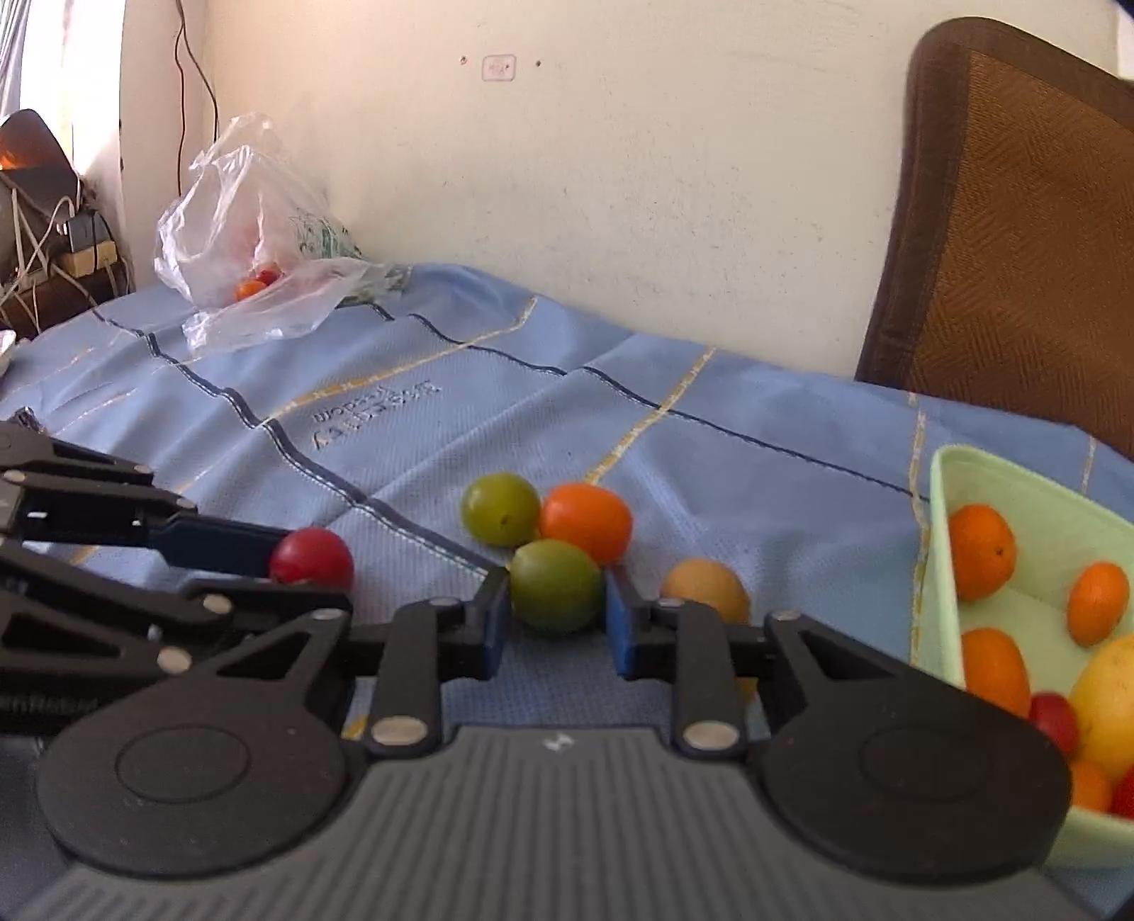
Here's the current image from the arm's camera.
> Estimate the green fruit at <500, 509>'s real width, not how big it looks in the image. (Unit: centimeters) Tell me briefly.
The green fruit at <500, 509> has a width of 2.9 centimetres.
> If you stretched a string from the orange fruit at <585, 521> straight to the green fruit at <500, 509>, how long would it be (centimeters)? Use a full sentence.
The real-world distance between the orange fruit at <585, 521> and the green fruit at <500, 509> is approximately 2.9 centimetres.
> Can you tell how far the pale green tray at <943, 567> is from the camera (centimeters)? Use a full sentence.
The distance from the camera to the pale green tray at <943, 567> is 11.6 centimetres.
